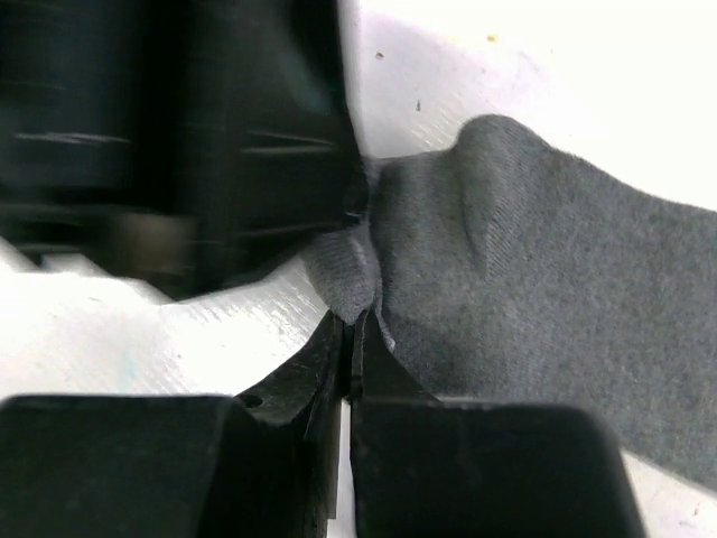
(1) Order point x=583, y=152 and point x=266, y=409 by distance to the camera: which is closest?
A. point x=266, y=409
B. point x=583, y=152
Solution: A. point x=266, y=409
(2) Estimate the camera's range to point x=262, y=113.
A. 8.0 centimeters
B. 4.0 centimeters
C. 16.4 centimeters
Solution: A. 8.0 centimeters
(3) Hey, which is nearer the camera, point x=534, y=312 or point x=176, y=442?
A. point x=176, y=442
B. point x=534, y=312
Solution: A. point x=176, y=442
